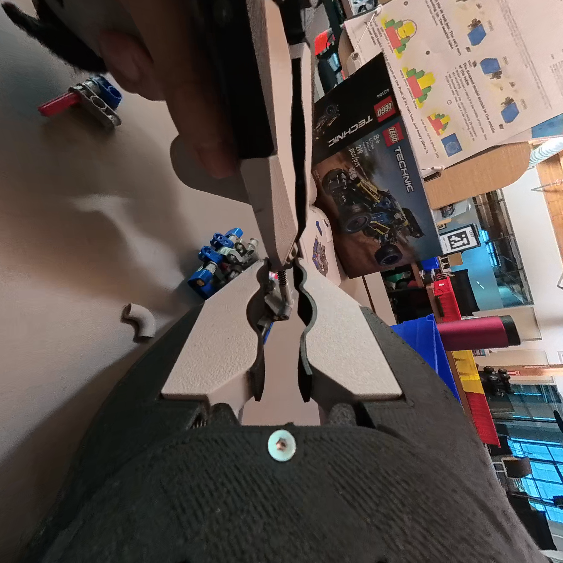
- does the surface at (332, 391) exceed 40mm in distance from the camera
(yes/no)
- yes
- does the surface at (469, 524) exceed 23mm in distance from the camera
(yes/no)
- yes
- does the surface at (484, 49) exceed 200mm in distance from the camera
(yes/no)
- yes
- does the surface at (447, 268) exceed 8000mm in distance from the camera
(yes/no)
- no
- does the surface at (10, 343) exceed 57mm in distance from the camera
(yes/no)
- yes
